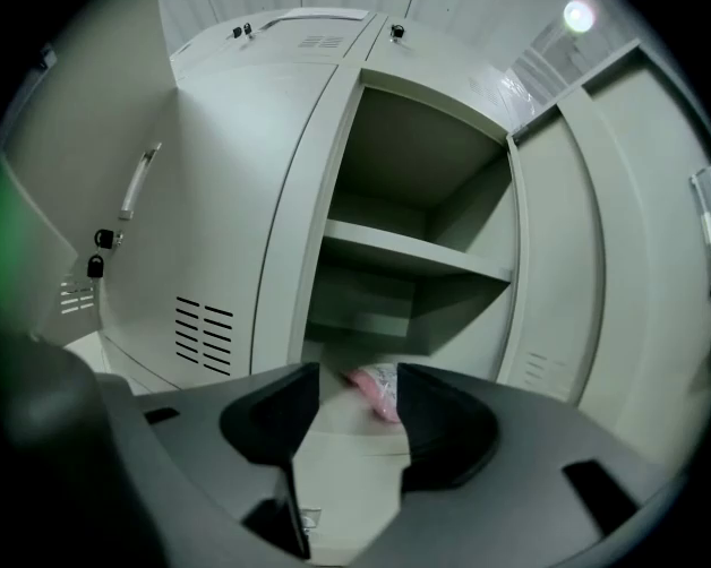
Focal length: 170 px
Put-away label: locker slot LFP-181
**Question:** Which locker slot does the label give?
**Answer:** The label gives locker slot LFP-181.

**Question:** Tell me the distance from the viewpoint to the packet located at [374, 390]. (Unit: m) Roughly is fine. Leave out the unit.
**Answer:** 0.19

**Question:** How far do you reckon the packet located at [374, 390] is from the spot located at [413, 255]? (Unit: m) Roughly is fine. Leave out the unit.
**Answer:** 0.17

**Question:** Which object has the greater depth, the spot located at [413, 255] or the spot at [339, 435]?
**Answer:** spot located at [413, 255]

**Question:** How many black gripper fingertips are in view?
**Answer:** There are two black gripper fingertips.

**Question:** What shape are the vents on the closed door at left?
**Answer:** They are narrow, elongated slots.

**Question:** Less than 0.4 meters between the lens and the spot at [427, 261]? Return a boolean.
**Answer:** true

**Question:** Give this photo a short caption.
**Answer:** A gripper reaches toward an open locker with a pink item between its fingers.

